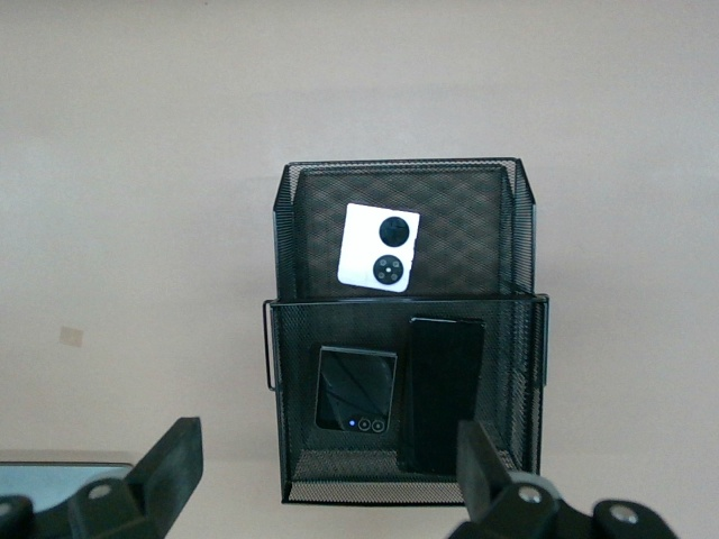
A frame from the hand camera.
<question>Distance of the point at 567,162 from the lens? No need to be exact.</question>
<answer>The camera sees the point at 567,162 at a depth of 51 centimeters.</answer>
<question>Can you measure the point at 418,131 to the point at 589,245? No need to be exact.</question>
<answer>The segment joining the point at 418,131 and the point at 589,245 has a length of 25 centimeters.</answer>
<question>In this photo, does the point at 633,73 lie less than 100 centimeters from the point the shot was taken from?</question>
<answer>Yes.</answer>
<question>Let me know the depth of the point at 700,367. No need to be exact.</question>
<answer>The point at 700,367 sits 54 centimeters from the camera.</answer>
<question>If you stretched a string from the point at 567,162 straight to the point at 634,404, how long would it be? No need to be exact.</question>
<answer>The distance of the point at 567,162 from the point at 634,404 is about 32 centimeters.</answer>
